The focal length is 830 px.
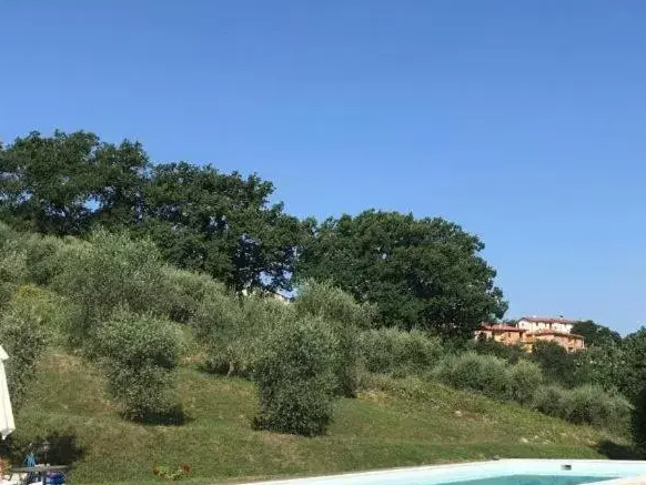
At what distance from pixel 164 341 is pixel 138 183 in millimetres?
41661

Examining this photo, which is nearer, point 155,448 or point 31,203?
point 155,448

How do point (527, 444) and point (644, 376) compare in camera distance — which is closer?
point (527, 444)

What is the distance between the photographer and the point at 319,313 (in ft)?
117

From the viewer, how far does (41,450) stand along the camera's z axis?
18587 millimetres

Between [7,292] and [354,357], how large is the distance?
1527 cm

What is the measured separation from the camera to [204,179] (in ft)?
209

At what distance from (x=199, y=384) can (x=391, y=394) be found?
34.8 ft

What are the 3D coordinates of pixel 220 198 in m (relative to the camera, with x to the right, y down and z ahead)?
(-7.53, -3.26, 62.93)

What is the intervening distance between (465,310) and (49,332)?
149 feet

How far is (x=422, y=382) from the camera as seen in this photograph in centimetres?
4049

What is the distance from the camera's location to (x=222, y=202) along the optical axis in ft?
205

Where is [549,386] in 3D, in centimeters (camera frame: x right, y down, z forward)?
(1232, 785, 4366)

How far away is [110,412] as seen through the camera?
81.6ft

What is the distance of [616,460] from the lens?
25095mm

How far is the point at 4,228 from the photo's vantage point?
154ft

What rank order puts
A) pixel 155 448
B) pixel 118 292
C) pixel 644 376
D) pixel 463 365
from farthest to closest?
pixel 463 365 → pixel 644 376 → pixel 118 292 → pixel 155 448

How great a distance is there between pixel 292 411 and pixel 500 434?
12.9 metres

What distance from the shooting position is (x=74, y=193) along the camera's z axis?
61757 mm

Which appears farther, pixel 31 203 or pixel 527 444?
pixel 31 203

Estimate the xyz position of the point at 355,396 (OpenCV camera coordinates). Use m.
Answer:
(1.41, 6.60, 35.11)

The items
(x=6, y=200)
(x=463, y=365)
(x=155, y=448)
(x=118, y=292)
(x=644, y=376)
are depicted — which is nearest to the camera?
(x=155, y=448)

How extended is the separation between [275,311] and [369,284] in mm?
25913
